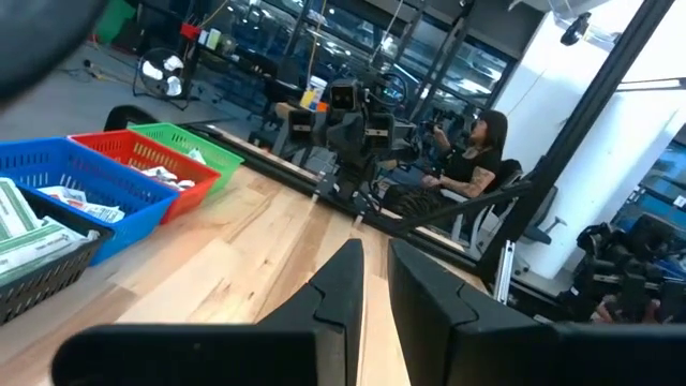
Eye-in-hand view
Prompt: How far left or right of the fingertips is the blue bin at pixel [50, 161]?
Response: My estimate is 34.0cm to the left.

Prompt: In the direction the gripper is pointing, how far off is the blue bin at pixel [50, 161]?
Response: Looks like 27.6cm.

